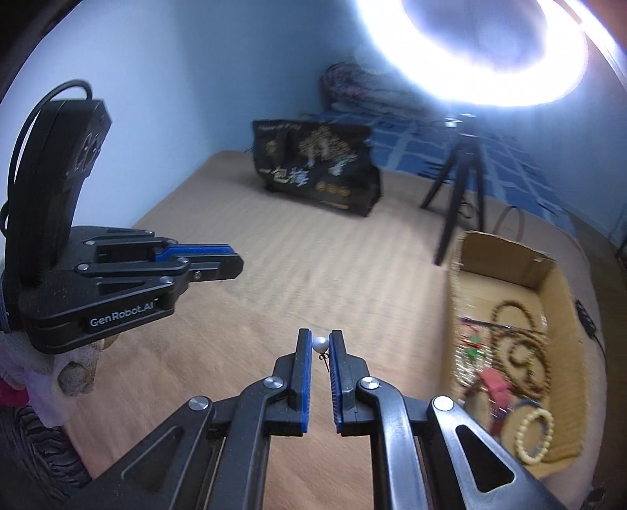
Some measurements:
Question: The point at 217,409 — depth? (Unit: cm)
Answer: 6.4 cm

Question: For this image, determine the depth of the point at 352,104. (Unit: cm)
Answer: 88.5 cm

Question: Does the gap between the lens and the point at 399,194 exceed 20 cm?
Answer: yes

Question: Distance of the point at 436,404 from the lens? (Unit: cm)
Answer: 6.0 cm

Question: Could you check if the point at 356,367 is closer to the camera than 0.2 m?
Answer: yes

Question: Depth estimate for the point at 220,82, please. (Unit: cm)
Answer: 48.5 cm

